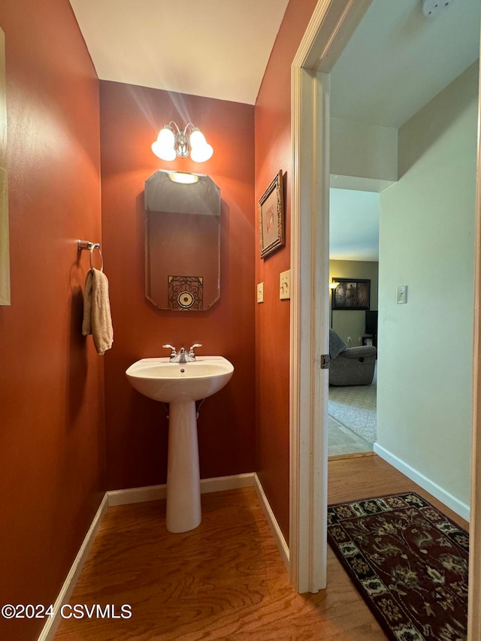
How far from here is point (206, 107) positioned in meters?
1.57

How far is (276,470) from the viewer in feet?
4.17

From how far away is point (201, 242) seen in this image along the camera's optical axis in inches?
62.6

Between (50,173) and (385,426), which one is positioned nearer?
(50,173)

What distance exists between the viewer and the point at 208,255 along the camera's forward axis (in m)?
1.60

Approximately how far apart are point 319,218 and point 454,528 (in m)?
1.72

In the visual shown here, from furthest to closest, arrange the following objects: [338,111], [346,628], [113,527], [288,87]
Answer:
[338,111] → [113,527] → [288,87] → [346,628]

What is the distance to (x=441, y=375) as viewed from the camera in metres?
1.57

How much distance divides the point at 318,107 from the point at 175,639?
1960 mm

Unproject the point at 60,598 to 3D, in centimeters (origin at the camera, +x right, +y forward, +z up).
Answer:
(-66, 93, -102)

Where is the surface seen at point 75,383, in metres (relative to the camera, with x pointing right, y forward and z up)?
(-0.72, 1.12, -0.28)

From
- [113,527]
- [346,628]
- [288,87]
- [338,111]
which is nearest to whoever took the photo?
[346,628]

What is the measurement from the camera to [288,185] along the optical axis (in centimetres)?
108

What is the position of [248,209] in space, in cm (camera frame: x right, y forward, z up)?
(5, 164, 72)

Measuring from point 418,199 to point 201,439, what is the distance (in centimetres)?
214

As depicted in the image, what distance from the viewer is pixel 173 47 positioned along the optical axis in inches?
50.9

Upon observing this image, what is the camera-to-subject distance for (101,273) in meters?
1.21

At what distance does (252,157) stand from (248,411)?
164 centimetres

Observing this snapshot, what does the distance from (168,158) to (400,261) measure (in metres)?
1.72

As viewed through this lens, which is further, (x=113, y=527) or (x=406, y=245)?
(x=406, y=245)

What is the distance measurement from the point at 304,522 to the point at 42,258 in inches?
54.0

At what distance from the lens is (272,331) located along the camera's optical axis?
4.33 ft

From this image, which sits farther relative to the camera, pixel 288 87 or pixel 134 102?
pixel 134 102
